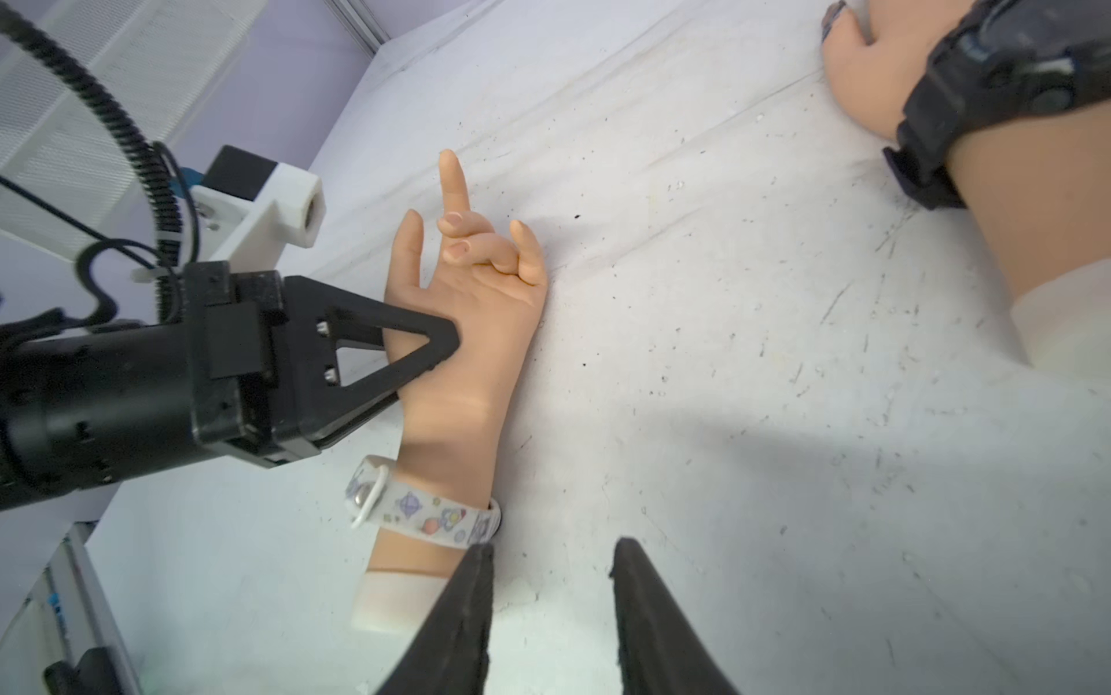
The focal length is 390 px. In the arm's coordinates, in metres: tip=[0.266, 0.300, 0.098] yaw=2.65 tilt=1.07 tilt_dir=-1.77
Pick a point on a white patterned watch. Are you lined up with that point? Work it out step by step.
White patterned watch: at (433, 516)
Going straight down, the gripper lands at: (645, 574)
Gap right in the image ~ -0.072 m
Gap up in the image ~ 0.018 m
Image right, in the arm's axes = (cos(yaw), sin(yaw)) = (cos(2.65), sin(2.65)) = (-0.882, 0.472)
Image up, in the arm's axes = (-sin(yaw), cos(yaw)) = (-0.472, -0.882)
Move = gap right * image right + gap up * image up = -0.072 * (-0.882, 0.472) + 0.018 * (-0.472, -0.882) = (0.055, -0.050) m
Goal = tip + move = (0.266, 0.300) + (0.055, -0.050) = (0.321, 0.250) m
Length of the move = sqrt(0.055**2 + (-0.050)**2) = 0.074 m
Lined up (within 0.02 m)? 0.074 >= 0.02, so no
